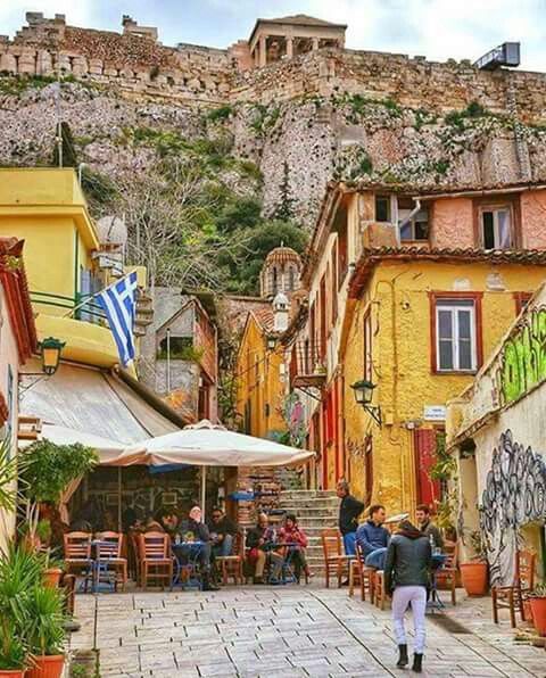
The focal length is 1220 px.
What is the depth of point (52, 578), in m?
12.250
